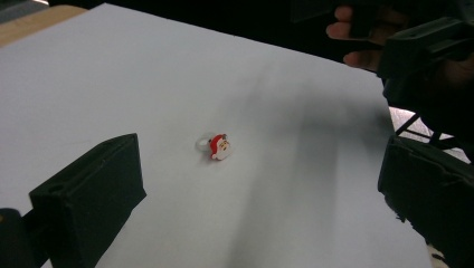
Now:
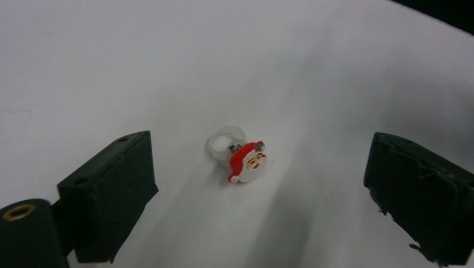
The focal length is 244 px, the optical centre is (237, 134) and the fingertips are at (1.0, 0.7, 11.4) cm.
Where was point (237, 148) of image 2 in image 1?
[212, 138]
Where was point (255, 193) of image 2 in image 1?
[227, 165]
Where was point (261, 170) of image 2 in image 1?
[228, 152]
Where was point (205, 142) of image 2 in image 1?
[194, 143]
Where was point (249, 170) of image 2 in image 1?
[221, 151]
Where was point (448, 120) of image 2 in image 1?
[339, 118]
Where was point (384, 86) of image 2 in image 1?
[297, 105]
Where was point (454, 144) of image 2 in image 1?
[343, 131]
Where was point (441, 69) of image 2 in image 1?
[332, 91]
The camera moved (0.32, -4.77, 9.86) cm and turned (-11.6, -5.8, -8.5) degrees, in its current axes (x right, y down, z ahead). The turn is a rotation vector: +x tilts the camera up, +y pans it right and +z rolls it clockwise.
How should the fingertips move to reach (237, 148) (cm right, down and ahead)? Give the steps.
Match in image 1: (212, 138)
Lens distortion: small
With the camera's turn undone = (212, 138) rotated by (11.6, 5.8, 8.5) degrees = (240, 86)
Parallax in y = 86 − 148 = -62 px
Pixels from centre = 86 − 134 = -48 px
Depth = (focal length × move down − pixels from centre × move ahead) / parallax = (244 × (-4.77) − (-48) × 9.86) / (-62) = (-1163.88 − (-473.28)) / (-62) = -690.6 / (-62) = 11.1 cm
Right of the camera = (x − centre x) × depth / focal length = (237 − 237) × 11.1 / 244 = 0.0 cm
Down from the camera = (y − centre y) × depth / focal length = (148 − 134) × 11.1 / 244 = 0.6 cm
Offset = (right, down, depth) − fingertips = (0.0, 0.6, 11.1) − (1.0, 0.7, 11.4) = (-1.0, -0.1, -0.3) cm
Would the fingertips close on that exact spot? yes
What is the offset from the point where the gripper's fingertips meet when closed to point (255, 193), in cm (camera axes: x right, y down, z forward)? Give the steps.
Match in image 1: (227, 165)
Lens distortion: small
With the camera's turn undone = (227, 165) rotated by (11.6, 5.8, 8.5) degrees = (251, 116)
Parallax in y = 116 − 193 = -77 px
Pixels from centre = 116 − 134 = -18 px
Depth = (focal length × move down − pixels from centre × move ahead) / parallax = (244 × (-4.77) − (-18) × 9.86) / (-77) = (-1163.88 − (-177.48)) / (-77) = -986.4 / (-77) = 12.8 cm
Right of the camera = (x − centre x) × depth / focal length = (255 − 237) × 12.8 / 244 = 0.9 cm
Down from the camera = (y − centre y) × depth / focal length = (193 − 134) × 12.8 / 244 = 3.1 cm
Offset = (right, down, depth) − fingertips = (0.9, 3.1, 12.8) − (1.0, 0.7, 11.4) = (-0.1, 2.4, 1.4) cm
Would the fingertips close on that exact spot? no
